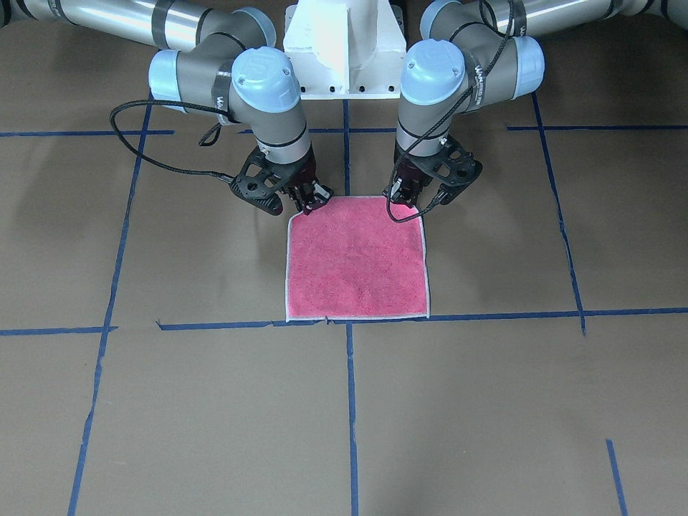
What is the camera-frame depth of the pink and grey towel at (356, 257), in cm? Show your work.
Actual size ≈ 24.9 cm
Edge pixels: (286, 260), (426, 254)
Size in pixels = √((426 − 286)² + (260 − 254)²) = 140 px
Focal length ≈ 500 px
Distance from the camera = focal length × actual size ÷ size in pixels = 500 × 24.9 ÷ 140 = 88.9 cm
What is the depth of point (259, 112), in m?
0.62
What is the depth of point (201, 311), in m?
0.83
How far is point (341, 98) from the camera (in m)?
1.02
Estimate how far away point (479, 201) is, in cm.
94.1
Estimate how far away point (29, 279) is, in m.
0.84
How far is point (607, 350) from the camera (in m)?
0.83
